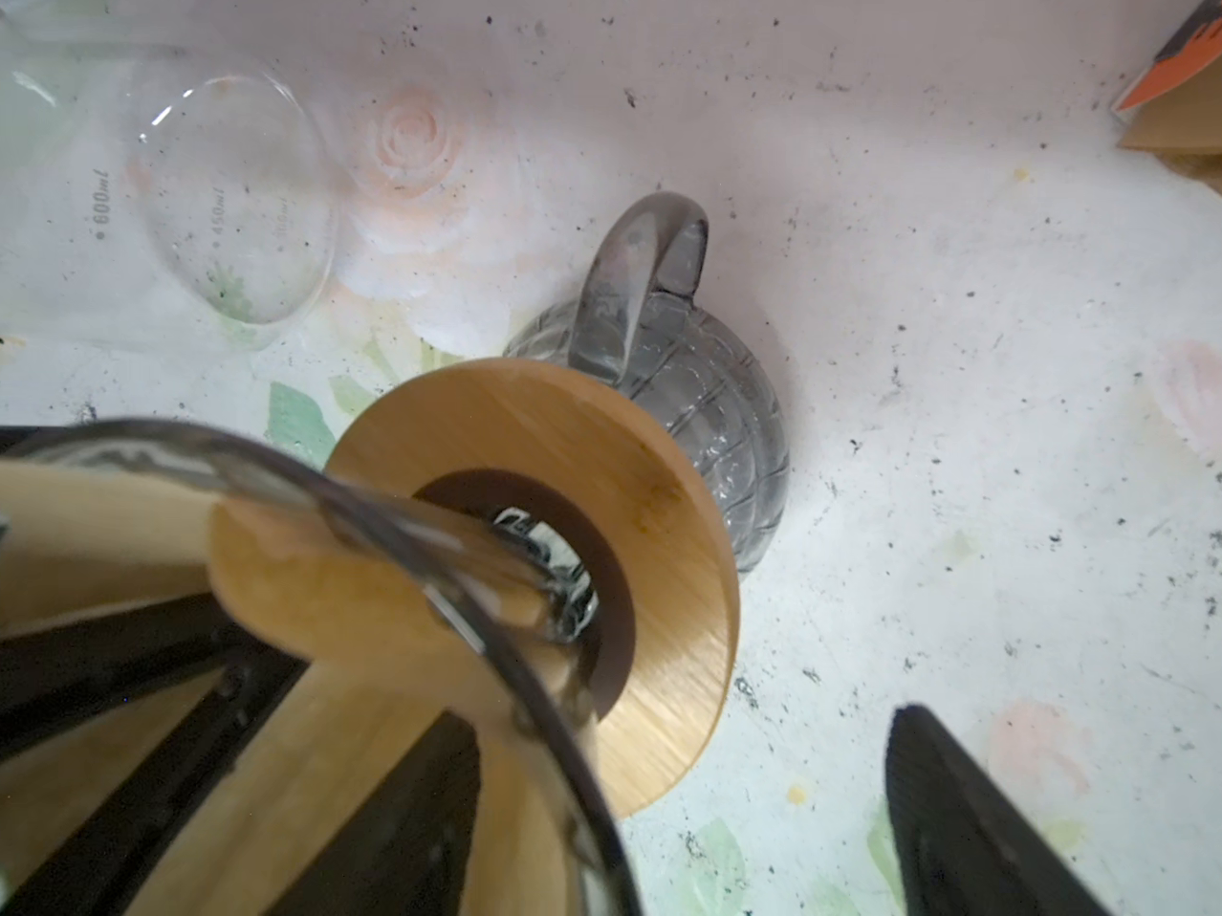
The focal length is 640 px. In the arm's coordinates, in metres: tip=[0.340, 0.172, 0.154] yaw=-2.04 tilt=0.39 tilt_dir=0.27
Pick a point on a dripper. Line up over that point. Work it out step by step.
Dripper: at (638, 485)
Going straight down, the gripper lands at: (722, 619)
Offset right in the image ≈ -0.017 m
Offset up in the image ≈ 0.024 m
Image right, in the arm's axes = (cos(yaw), sin(yaw)) = (cos(-2.04), sin(-2.04)) = (-0.452, -0.892)
Image up, in the arm's axes = (-sin(yaw), cos(yaw)) = (0.892, -0.452)
Move = offset right × image right + offset up × image up = -0.017 × (-0.452, -0.892) + 0.024 × (0.892, -0.452) = (0.029, 0.004) m
New position = tip + move = (0.340, 0.172) + (0.029, 0.004) = (0.369, 0.176) m
Length of the move = √(0.029² + 0.004²) = 0.029 m
Lined up before moving (within 0.02 m)? 0.029 ≥ 0.02, so no
